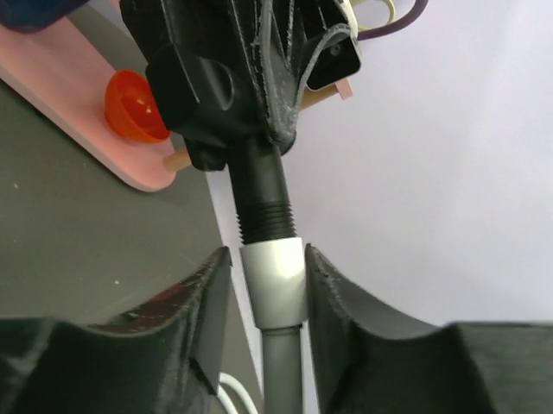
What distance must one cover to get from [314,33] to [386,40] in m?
0.651

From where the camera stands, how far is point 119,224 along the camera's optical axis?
48.0 cm

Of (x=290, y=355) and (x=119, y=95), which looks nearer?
(x=290, y=355)

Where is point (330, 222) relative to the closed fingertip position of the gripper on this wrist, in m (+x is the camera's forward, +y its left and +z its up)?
(0.542, -0.114, -0.007)

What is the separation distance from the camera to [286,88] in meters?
0.121

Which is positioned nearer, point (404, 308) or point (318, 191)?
point (404, 308)

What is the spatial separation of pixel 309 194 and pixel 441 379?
0.690 metres

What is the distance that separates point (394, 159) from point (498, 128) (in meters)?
0.188

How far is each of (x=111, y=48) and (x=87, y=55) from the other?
0.393ft

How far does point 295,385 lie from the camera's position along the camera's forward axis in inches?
4.40

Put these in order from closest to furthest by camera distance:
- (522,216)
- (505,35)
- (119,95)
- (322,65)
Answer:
1. (322,65)
2. (119,95)
3. (522,216)
4. (505,35)

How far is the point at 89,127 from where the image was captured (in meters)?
0.456

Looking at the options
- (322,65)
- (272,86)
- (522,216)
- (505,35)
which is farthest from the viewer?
(505,35)

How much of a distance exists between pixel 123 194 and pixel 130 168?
4.1 centimetres

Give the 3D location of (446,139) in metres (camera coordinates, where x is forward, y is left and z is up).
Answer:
(0.638, -0.322, 0.134)

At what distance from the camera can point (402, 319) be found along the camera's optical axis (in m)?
0.075

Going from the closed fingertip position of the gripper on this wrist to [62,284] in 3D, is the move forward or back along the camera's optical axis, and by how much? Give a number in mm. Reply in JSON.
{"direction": "forward", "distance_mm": 221}

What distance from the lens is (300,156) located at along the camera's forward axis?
741 mm

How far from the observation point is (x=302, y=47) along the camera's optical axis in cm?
14.9

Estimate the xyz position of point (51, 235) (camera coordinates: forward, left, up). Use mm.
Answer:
(379, 254, -29)

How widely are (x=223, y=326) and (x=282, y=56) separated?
10.3cm

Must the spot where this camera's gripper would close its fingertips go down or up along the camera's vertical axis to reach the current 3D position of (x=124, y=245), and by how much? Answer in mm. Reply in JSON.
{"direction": "down", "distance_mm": 30}

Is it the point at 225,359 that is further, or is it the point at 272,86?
the point at 225,359

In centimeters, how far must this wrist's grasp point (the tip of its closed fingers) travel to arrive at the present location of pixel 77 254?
34.4

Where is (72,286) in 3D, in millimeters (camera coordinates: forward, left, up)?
(379, 231, -87)

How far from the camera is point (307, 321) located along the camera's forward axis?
0.384ft

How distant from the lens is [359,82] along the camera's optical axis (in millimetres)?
719
